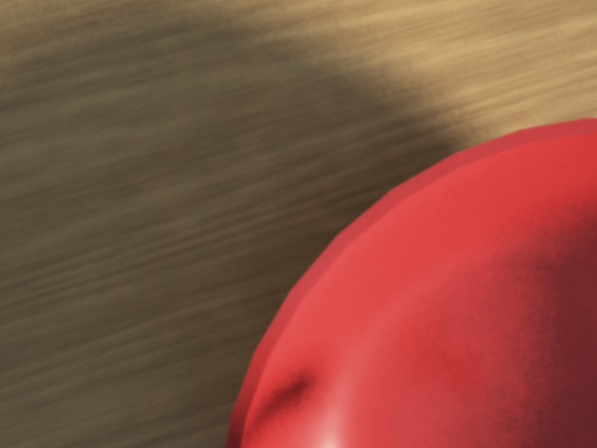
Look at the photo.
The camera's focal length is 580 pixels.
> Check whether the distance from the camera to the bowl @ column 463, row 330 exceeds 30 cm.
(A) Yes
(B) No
(B)
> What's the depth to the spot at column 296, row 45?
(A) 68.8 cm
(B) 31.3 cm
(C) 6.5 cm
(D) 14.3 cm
(D)
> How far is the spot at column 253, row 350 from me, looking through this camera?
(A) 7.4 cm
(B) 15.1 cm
(B)
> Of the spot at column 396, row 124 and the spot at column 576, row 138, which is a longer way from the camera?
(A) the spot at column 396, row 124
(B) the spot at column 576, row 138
(A)
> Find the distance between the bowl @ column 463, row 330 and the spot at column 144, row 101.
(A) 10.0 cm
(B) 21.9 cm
(A)
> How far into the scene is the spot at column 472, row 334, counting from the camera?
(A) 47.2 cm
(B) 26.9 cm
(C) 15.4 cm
(C)
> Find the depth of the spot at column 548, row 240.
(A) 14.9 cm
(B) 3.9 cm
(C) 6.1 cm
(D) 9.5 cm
(A)
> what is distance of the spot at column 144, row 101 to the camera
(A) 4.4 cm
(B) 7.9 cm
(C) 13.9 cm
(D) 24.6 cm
(C)
